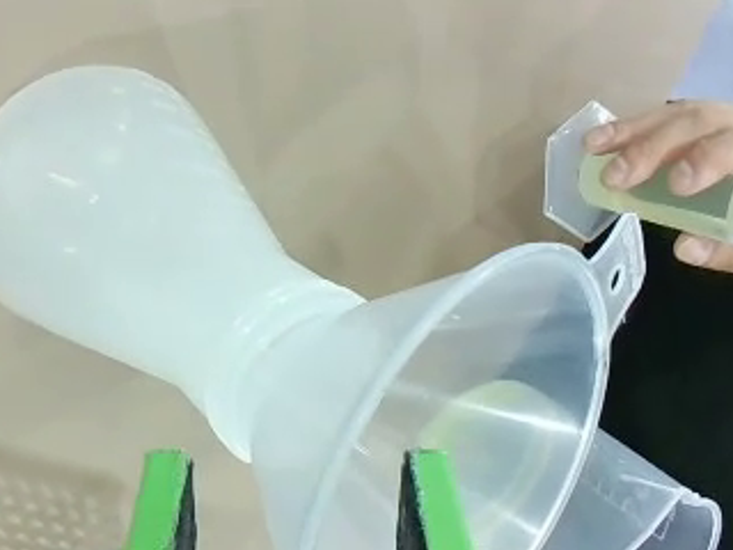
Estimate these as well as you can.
Need to know how much deeper pixel (569, 10) is than the little pale yellow-green solution at (665, 195). Use centimeters.
Answer:
about 9.1 cm
What's the camera depth reading for pixel (731, 285)? Use centimeters.
Answer:
about 48.5 cm
Depth to the frosted conical flask at (106, 246), please. Use centimeters.
Answer:
about 22.5 cm
From this vantage point, how far off is pixel (46, 443)? Use centimeters.
Answer:
about 34.3 cm
What's the length of the vector from the frosted conical flask at (106, 246) to the little pale yellow-green solution at (665, 195)? Use centimeters.
Answer:
about 24.1 cm
What's the distance to pixel (8, 299) from the camera position? Use centimeters.
Answer:
about 29.0 cm
Pixel (727, 445) to pixel (729, 546), how far? Use centimeters.
Answer:
about 5.8 cm
Need depth of pixel (727, 445) from the camera. Use centimeters.
Answer:
about 44.6 cm
